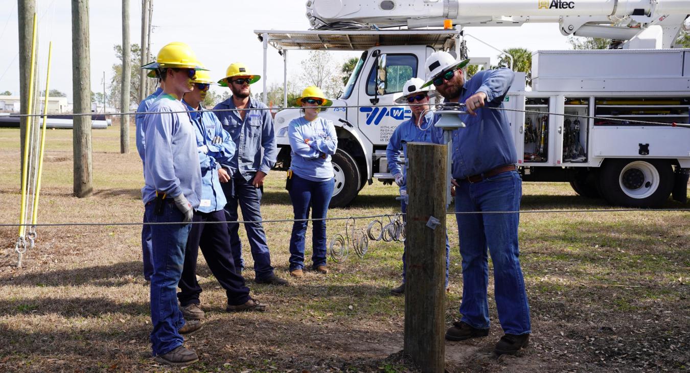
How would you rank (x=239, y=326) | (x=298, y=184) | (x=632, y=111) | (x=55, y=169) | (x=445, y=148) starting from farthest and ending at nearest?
1. (x=55, y=169)
2. (x=632, y=111)
3. (x=298, y=184)
4. (x=239, y=326)
5. (x=445, y=148)

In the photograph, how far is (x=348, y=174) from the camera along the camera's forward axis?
10.2 m

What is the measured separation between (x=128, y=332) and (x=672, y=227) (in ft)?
23.6

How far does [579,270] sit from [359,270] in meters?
2.16

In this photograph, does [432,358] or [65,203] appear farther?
[65,203]

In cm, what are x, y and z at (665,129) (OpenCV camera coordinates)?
(485, -86, 989)

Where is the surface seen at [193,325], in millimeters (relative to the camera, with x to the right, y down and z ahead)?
(-1029, 945, 4445)

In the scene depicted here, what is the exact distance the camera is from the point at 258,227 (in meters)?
5.78

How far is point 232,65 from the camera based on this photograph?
5.53 m

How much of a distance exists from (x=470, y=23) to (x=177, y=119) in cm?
826

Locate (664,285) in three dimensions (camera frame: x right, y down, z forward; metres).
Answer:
(2.81, 0.87, 5.74)

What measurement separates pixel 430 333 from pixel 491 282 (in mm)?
2521

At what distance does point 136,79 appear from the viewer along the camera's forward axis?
7262 centimetres

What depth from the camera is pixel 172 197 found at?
12.1 feet

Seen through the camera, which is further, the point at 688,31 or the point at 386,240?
the point at 688,31

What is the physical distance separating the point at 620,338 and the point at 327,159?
3.09 metres

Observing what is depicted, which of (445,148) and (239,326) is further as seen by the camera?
(239,326)

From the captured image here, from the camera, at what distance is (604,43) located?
29.2m

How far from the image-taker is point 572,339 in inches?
173

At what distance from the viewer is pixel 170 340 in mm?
3861

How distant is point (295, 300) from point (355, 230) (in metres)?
3.34

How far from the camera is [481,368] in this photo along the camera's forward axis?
390 cm

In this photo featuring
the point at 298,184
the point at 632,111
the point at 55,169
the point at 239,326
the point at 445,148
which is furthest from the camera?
the point at 55,169
